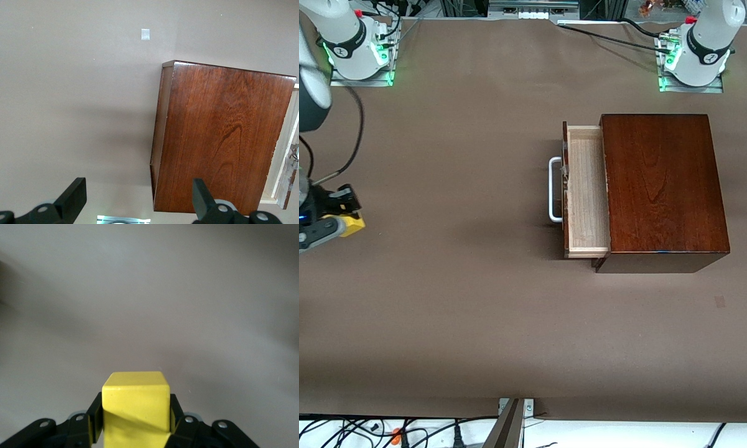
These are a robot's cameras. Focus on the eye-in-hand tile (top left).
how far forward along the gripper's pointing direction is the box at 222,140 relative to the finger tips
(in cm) 22.4 centimetres
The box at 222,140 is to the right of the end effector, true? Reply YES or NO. YES
